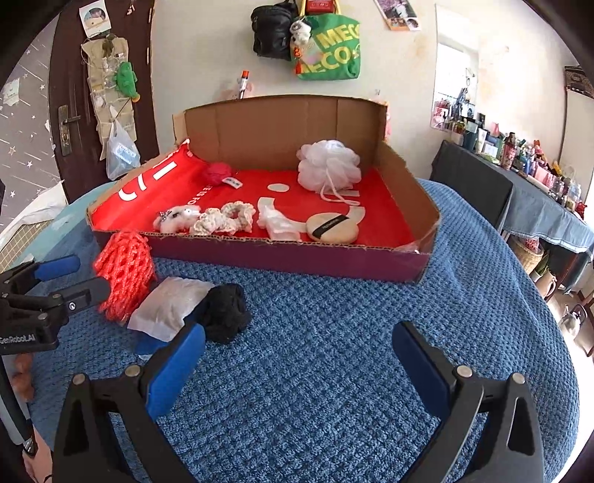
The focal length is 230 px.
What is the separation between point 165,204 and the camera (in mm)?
279

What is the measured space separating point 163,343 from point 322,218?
18.6cm

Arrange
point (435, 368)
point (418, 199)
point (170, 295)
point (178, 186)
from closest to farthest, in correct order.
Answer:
point (435, 368)
point (170, 295)
point (418, 199)
point (178, 186)

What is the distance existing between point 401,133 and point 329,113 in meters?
1.004

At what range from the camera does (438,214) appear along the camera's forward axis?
0.439 feet

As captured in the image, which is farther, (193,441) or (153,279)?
(153,279)

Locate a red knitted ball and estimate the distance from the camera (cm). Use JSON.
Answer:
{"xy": [218, 172], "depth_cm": 32.6}

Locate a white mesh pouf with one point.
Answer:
(329, 165)

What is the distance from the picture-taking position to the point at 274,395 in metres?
0.113

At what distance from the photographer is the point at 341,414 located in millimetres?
103

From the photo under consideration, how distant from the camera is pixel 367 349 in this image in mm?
136

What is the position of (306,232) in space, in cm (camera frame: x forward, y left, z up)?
(23.2, -0.9, 2.6)

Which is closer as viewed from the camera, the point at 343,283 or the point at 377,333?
the point at 377,333

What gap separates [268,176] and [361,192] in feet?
0.502

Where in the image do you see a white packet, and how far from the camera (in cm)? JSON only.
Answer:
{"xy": [171, 308], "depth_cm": 12.9}

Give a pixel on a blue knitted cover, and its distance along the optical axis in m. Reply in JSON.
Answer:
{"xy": [353, 334], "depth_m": 0.146}

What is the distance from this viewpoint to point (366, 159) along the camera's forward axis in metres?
0.346

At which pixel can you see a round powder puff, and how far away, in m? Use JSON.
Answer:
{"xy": [332, 227], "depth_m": 0.219}

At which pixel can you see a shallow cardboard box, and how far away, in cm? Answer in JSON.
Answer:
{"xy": [290, 256], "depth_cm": 16.9}

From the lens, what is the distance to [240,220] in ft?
0.722

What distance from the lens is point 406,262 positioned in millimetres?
156

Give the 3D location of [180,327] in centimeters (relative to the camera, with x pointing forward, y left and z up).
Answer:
(12.4, 7.3, -4.3)

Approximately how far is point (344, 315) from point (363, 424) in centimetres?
7.9
